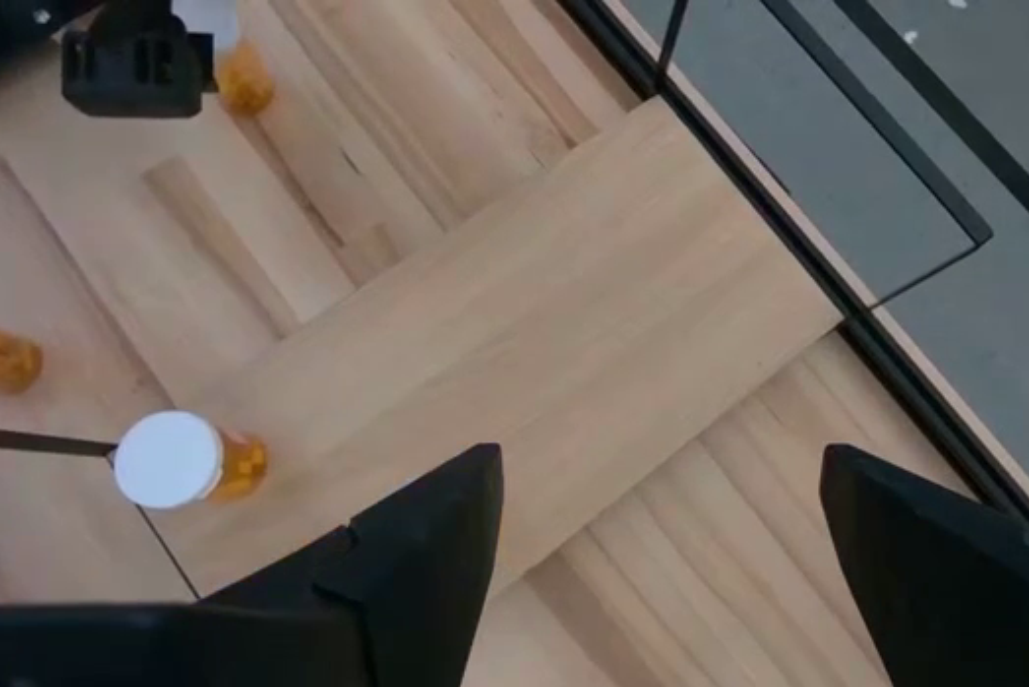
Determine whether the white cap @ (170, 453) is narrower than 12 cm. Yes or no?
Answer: Yes.
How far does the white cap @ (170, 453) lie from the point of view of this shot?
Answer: 29.9 cm.
